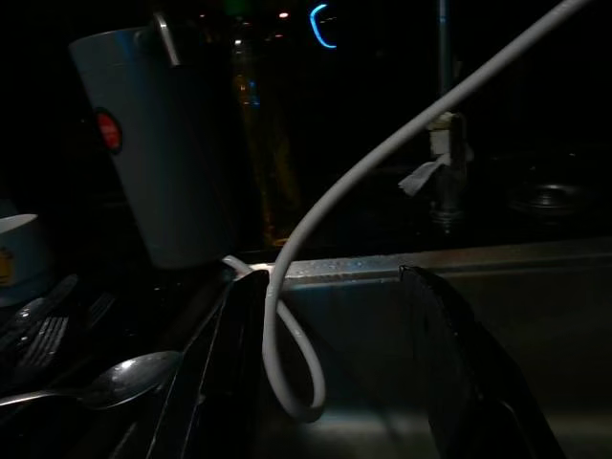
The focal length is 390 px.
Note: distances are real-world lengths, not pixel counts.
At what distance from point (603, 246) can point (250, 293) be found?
0.395m

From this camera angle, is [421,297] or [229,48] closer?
[421,297]

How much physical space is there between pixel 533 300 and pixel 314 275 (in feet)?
0.697

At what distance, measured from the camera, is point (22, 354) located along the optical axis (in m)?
0.286

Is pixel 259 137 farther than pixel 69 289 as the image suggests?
Yes

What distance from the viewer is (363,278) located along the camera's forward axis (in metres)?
0.405

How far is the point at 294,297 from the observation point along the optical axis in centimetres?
40.6

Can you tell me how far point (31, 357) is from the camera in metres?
0.282

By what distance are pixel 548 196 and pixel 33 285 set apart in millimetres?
569

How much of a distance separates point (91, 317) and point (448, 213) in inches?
14.45

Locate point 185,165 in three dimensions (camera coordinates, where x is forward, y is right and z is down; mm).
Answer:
(394, -124, -57)

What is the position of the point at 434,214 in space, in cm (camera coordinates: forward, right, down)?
(43.6, 14.5, -0.8)

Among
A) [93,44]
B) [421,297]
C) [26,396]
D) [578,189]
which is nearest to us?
[421,297]

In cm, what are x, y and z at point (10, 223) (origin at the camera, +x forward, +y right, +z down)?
(42.9, -33.1, 0.3)

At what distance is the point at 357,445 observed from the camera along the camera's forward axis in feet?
1.058

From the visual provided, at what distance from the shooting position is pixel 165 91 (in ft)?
1.200

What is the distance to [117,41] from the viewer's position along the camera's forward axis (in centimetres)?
34.5

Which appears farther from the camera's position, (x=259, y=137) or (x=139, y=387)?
(x=259, y=137)

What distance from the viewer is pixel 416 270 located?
10.1 cm

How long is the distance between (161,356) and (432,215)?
0.316m

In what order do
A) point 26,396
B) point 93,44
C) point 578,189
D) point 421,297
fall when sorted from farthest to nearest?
point 578,189 → point 93,44 → point 26,396 → point 421,297

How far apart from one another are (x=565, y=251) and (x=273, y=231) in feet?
0.983

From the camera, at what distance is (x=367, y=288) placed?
398mm
